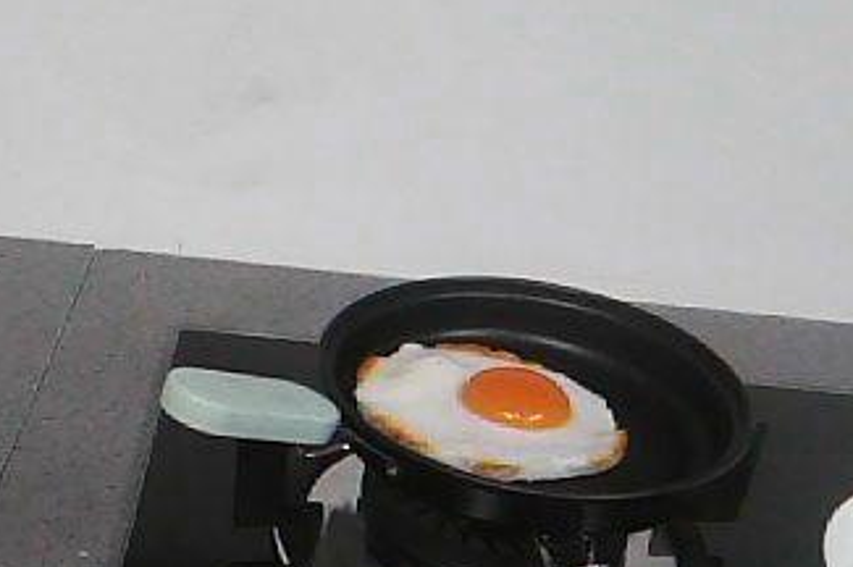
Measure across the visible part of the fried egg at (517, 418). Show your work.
Real size ≈ 10.5 cm
Edge pixels: (358, 379), (626, 446)
Size in the image = sqrt((626 - 358)^2 + (446 - 379)^2) = 276 px
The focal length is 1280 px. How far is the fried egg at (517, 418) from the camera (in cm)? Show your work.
Distance = focal length * real size / size in the image = 1280 * 10.5 / 276 = 48.7 cm
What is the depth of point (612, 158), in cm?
73.9
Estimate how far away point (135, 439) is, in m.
0.591
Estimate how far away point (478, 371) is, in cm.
51.7
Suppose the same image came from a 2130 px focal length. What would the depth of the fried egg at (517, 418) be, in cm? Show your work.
Distance = focal length * real size / size in the image = 2130 * 10.5 / 276 = 81.0 cm
